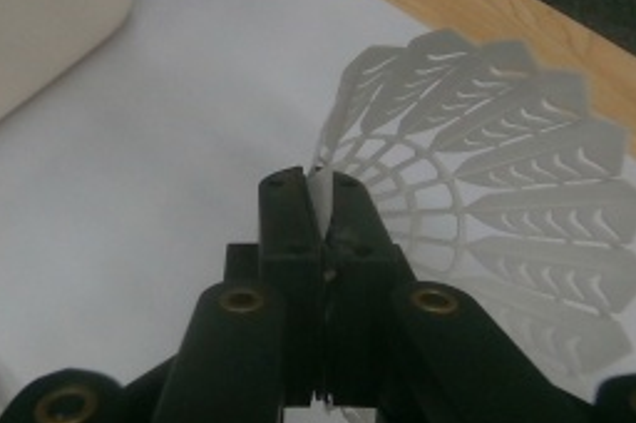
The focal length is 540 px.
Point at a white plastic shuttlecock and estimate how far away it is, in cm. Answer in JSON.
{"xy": [470, 140], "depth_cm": 15.6}
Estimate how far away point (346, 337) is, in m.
0.08
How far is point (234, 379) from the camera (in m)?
0.06
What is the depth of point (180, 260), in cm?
23.3
